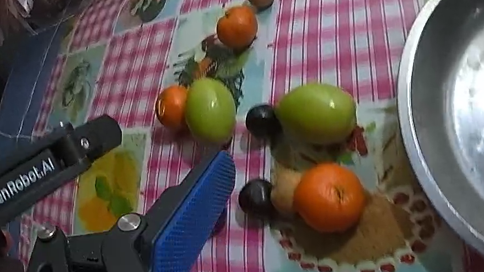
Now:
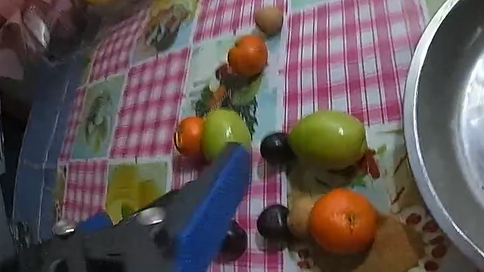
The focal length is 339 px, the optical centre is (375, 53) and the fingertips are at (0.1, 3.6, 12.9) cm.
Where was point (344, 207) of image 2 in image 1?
[331, 183]
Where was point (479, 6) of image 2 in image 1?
out of view
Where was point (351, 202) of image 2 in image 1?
[338, 178]
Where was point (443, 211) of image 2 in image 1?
[438, 192]
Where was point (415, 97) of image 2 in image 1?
[410, 77]
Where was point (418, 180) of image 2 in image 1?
[412, 160]
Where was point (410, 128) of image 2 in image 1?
[404, 108]
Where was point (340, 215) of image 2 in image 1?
[328, 191]
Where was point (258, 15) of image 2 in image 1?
out of view
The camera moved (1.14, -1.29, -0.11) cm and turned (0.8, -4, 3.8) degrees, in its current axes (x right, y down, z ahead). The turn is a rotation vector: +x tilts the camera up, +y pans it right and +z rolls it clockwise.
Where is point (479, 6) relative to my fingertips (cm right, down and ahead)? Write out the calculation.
Same point in image 1: out of view, so can't triangulate
Depth ≈ 22.9 cm
Right of the camera ≈ 7.3 cm
Down from the camera ≈ -3.3 cm
Offset = (right, down, depth) - fingertips = (7.3, -3.3, 22.9) - (0.1, 3.6, 12.9) = (7.2, -6.9, 10.0) cm
Would closing now pinch that exact spot? no
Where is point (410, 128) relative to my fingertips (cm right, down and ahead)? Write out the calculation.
Same point in image 1: (404, 108)
Lens distortion: small
Without the rotation = (404, 108) rotated by (-0.8, 4, -3.8) degrees = (432, 111)
Shift in x = 432 - 410 = 22 px
Pixels from centre = 432 - 375 = 57 px
Depth = (focal length × move right - pixels from centre × move ahead) / shift = (339 × 1.14 - 57 × (-0.11)) / 22 = (386.46 - (-6.27)) / 22 = 392.73 / 22 = 17.9 cm
Right of the camera = (x - centre x) × depth / focal length = (410 - 375) × 17.9 / 339 = 1.8 cm
Down from the camera = (y - centre y) × depth / focal length = (128 - 53) × 17.9 / 339 = 4.0 cm
Offset = (right, down, depth) - fingertips = (1.8, 4.0, 17.9) - (0.1, 3.6, 12.9) = (1.7, 0.4, 5.0) cm
Would closing now pinch that exact spot? no
